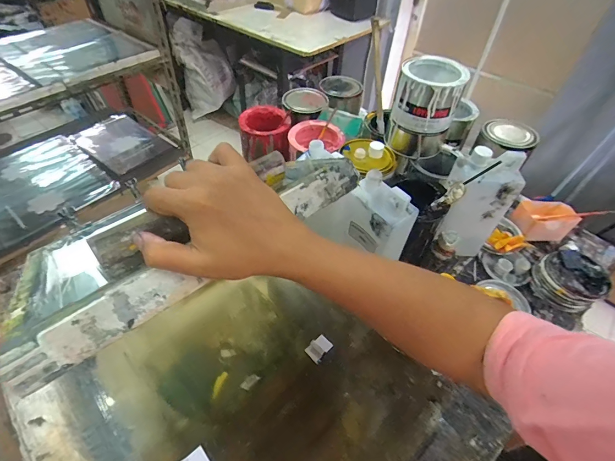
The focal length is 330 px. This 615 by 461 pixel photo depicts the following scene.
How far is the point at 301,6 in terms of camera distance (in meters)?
1.784

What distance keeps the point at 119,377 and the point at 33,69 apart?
1.074 meters

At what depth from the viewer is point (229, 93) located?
7.829 ft

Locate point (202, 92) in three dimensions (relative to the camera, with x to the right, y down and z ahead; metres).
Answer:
(-0.723, -0.946, 2.287)

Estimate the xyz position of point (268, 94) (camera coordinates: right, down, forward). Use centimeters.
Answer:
(-24.2, -83.9, 205.3)

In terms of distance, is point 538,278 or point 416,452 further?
point 538,278

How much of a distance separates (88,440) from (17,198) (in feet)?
3.723

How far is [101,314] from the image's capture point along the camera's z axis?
0.256m

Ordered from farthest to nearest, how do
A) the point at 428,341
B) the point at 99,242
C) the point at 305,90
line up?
the point at 305,90 → the point at 428,341 → the point at 99,242

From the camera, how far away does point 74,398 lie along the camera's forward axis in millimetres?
478

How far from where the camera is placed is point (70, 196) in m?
1.202

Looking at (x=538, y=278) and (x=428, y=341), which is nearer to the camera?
(x=428, y=341)

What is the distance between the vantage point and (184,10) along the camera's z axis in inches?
76.63

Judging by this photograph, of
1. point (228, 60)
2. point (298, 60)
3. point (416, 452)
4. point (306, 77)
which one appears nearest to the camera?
point (416, 452)

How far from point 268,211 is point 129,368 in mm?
399

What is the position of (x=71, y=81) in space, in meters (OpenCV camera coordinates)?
(-0.716, -0.454, 1.012)

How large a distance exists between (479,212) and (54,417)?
28.52 inches

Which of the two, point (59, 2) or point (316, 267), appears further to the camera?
point (59, 2)

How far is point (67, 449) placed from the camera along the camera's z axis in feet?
1.439

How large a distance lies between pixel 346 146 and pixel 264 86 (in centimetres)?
161.5

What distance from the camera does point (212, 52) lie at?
2213 millimetres

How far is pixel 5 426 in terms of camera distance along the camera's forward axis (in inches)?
18.04

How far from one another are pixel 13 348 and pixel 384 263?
0.295 metres
